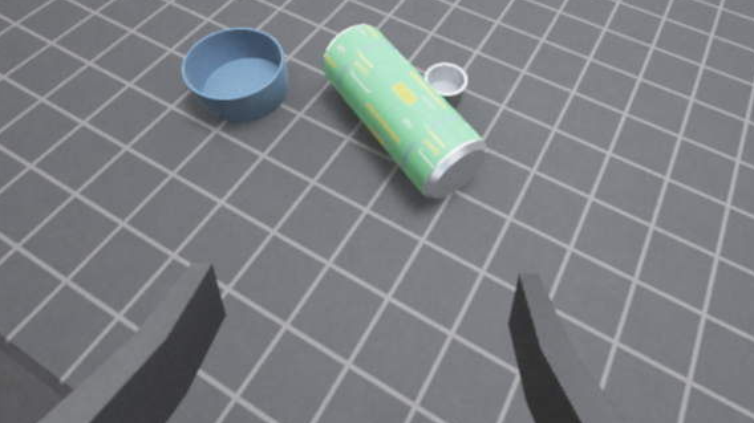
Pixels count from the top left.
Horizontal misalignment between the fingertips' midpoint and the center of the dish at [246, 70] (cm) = 23.6 cm
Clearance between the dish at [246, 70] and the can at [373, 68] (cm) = 2.9 cm
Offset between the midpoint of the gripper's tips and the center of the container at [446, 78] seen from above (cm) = 20.8 cm
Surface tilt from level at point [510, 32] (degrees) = 0 deg
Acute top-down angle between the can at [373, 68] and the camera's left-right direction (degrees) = 56 deg
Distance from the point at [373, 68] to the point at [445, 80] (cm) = 8.1 cm
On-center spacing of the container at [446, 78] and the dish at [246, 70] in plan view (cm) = 15.8 cm
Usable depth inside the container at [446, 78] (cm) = 1.6 cm
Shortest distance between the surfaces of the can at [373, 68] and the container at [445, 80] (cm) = 0.7 cm
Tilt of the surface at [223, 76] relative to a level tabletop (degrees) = 0 deg
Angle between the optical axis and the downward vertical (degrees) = 26 deg
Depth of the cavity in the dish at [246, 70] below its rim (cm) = 2.7 cm
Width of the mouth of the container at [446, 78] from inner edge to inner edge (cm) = 2.9 cm
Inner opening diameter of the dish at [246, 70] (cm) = 6.9 cm
